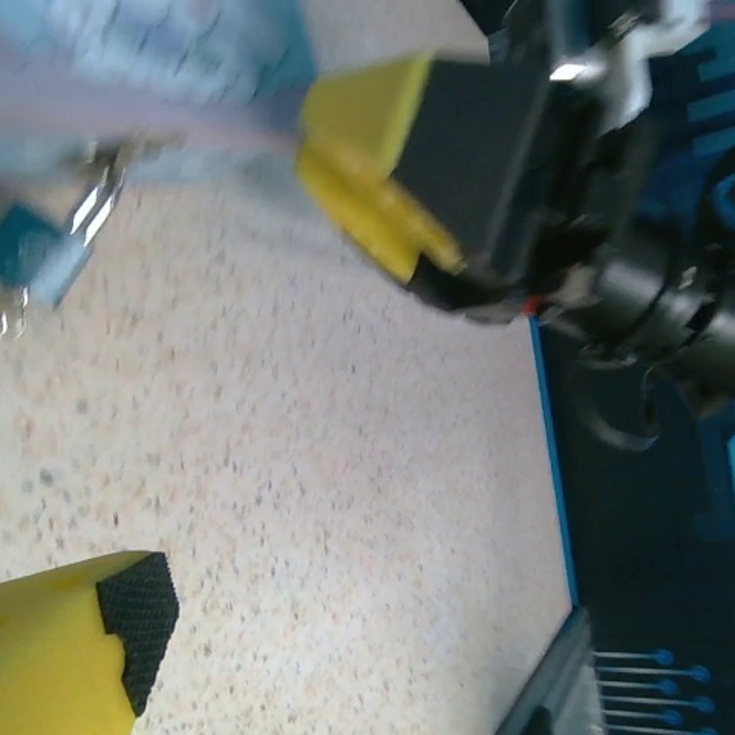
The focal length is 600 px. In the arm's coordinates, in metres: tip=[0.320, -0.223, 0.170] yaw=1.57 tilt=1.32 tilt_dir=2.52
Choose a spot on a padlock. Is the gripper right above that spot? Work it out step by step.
Padlock: pixel (32, 253)
Spot straight below the gripper: left of the picture
Error right in the picture: about -0.010 m (as if seen from straight overhead; perspective puts the point's pixel right of the landing spot)
Error up in the picture: about 0.099 m
Picture right, in the arm's axes = (cos(yaw), sin(yaw)) = (cos(1.57), sin(1.57)) = (0.001, 1.000)
Picture up, in the arm's axes = (-sin(yaw), cos(yaw)) = (-1.000, 0.001)
Move = error right * picture right + error up * picture up = -0.010 * (0.001, 1.000) + 0.099 * (-1.000, 0.001) = (-0.099, -0.010) m
Target = tip + move = (0.320, -0.223) + (-0.099, -0.010) = (0.221, -0.233) m
Distance to move = sqrt((-0.099)^2 + (-0.010)^2) = 0.100 m
Lined up (within 0.02 m)? 0.100 >= 0.02, so no
